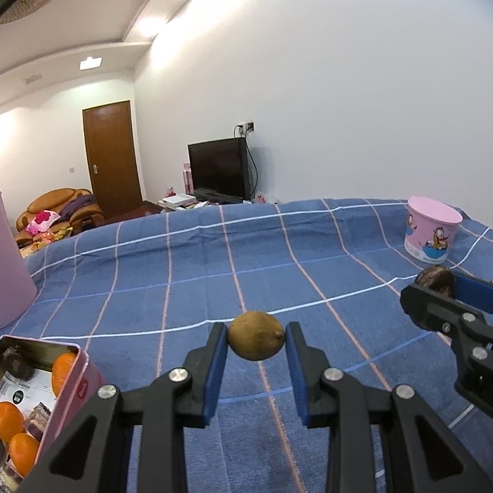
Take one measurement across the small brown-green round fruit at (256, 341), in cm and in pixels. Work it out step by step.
Actual span: about 2.5 cm
Endpoints: (256, 311), (256, 360)
Span in the image = 360 - 311 = 49 px
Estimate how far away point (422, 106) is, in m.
0.633
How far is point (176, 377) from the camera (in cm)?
7.7
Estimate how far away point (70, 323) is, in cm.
23.4
